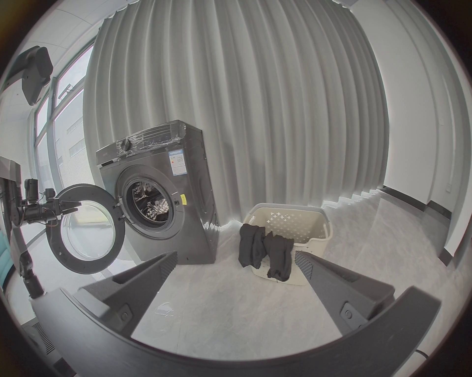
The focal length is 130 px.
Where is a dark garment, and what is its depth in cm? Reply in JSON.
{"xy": [251, 248], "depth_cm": 47.7}
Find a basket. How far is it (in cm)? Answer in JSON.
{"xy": [303, 224], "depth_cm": 64.4}
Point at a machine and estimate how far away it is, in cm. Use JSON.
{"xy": [154, 170], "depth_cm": 53.7}
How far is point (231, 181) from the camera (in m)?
1.043
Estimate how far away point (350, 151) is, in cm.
98.8
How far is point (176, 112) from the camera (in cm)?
82.1
